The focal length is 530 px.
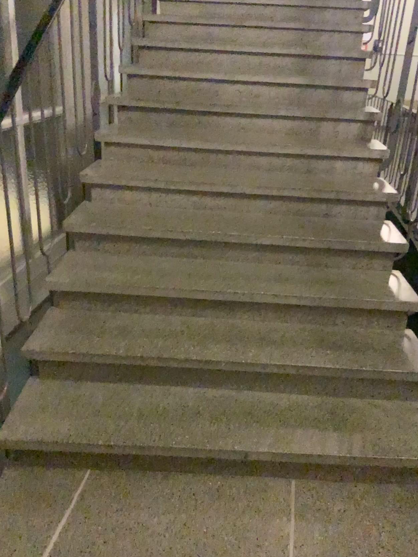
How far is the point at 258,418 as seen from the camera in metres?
2.00

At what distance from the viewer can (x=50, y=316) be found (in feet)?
7.55

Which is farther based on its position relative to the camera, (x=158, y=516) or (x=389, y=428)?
(x=389, y=428)

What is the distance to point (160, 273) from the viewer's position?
2.36 metres

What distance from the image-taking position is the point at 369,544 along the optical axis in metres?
1.69

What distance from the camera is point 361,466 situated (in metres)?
1.92

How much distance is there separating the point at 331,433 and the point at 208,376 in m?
0.55

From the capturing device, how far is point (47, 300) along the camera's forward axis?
240 centimetres

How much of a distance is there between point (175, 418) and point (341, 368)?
687 millimetres

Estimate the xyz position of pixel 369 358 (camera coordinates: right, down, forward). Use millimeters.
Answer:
(649, 325, 2169)

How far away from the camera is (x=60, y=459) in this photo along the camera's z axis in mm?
1942

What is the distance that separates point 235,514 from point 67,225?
1523 mm

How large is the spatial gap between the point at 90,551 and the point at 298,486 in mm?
733

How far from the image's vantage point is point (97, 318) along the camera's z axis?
226 cm

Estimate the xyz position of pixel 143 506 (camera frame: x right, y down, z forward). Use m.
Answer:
(-0.22, 0.76, 1.78)

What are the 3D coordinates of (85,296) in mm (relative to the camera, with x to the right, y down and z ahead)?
(-560, 79, 2421)

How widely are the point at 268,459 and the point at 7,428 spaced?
0.94m

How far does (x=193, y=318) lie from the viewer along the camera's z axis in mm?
2224

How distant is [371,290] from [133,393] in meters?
1.12
